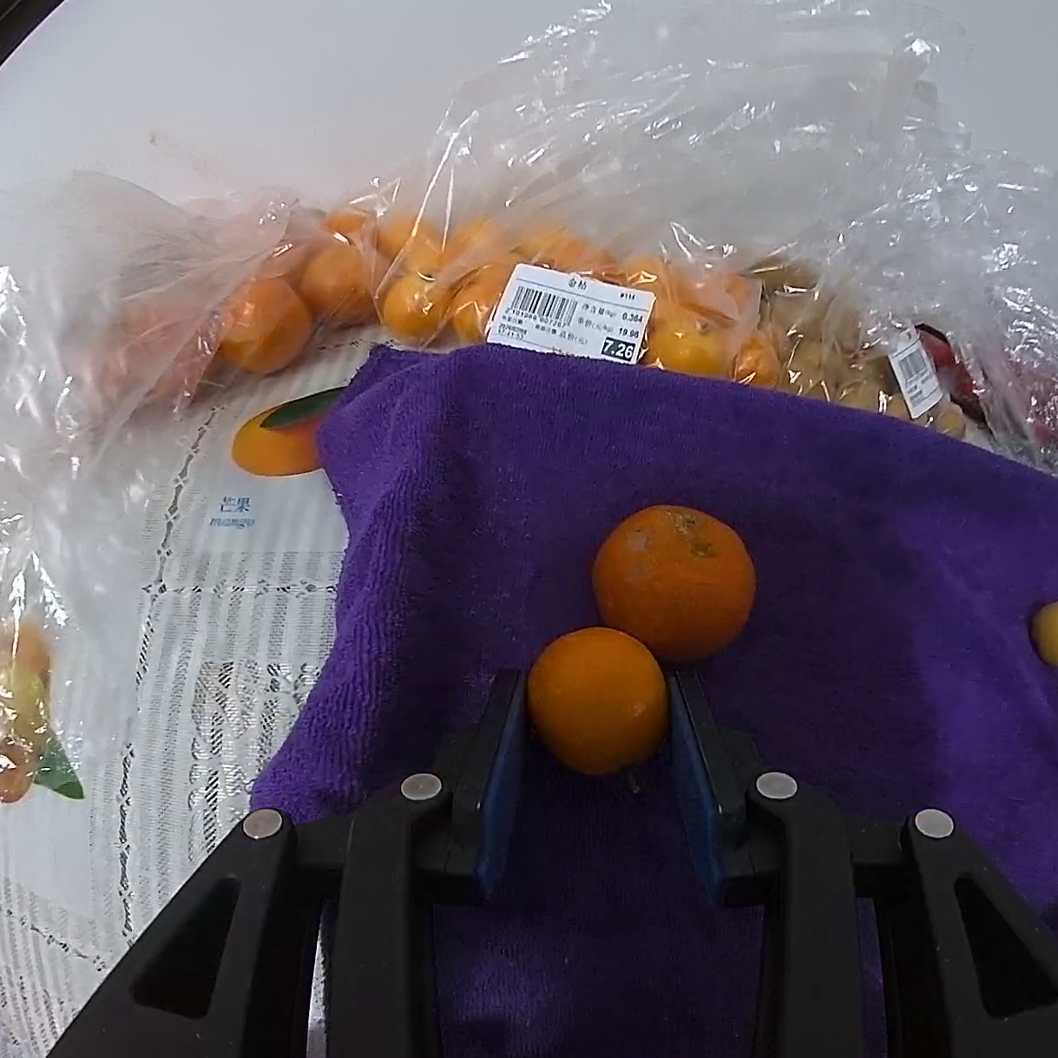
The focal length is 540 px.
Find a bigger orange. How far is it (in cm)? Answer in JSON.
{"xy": [670, 575], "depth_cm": 12.4}
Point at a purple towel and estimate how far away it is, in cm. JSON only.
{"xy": [882, 673], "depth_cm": 15.0}
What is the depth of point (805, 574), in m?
0.166
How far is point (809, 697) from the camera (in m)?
0.143
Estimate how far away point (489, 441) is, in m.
0.145
